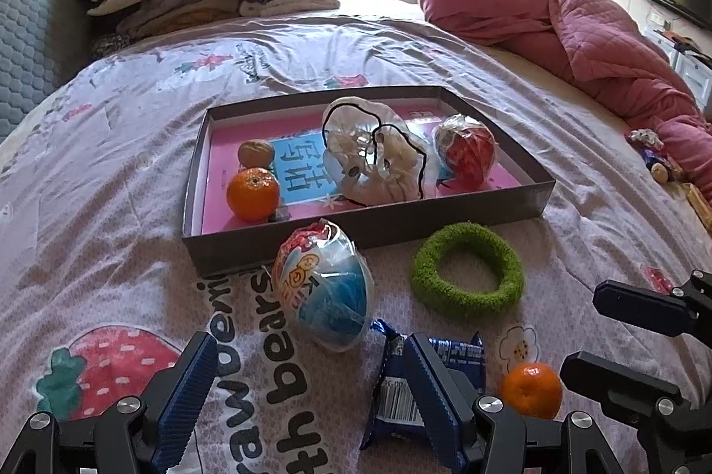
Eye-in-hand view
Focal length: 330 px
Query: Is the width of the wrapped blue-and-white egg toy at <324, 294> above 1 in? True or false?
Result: true
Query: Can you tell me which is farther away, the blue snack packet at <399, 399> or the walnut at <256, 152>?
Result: the walnut
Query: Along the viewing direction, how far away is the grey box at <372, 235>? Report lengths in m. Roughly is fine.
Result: 0.22 m
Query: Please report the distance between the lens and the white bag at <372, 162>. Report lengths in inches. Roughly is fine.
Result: 10 in
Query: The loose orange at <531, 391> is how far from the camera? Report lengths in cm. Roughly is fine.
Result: 13 cm
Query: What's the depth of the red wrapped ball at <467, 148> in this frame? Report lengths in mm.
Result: 246 mm
